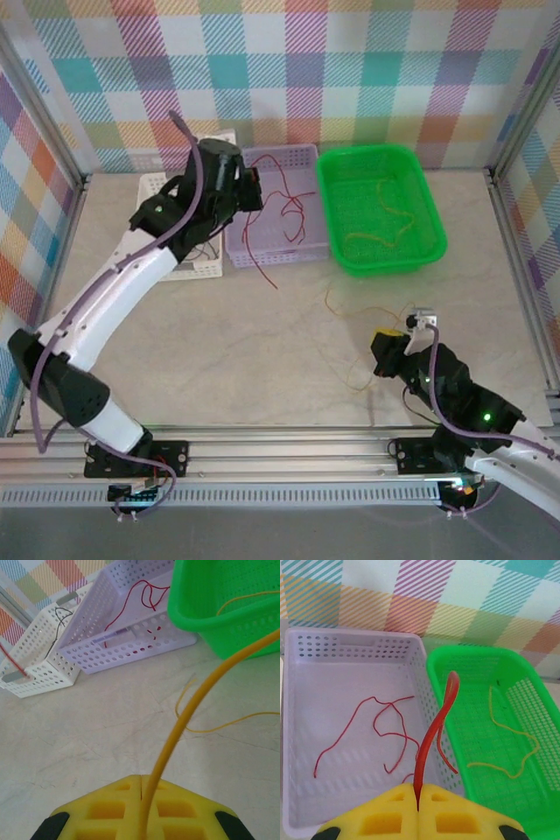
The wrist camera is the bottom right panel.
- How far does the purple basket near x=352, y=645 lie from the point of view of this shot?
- Around 50.1 cm
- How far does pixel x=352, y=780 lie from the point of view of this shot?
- Around 41.1 cm
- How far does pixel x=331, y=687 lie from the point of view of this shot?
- Around 49.1 cm
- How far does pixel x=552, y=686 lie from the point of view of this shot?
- Around 72.2 cm
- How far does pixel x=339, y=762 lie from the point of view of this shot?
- Around 42.0 cm
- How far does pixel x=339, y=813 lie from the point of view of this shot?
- Around 38.0 cm
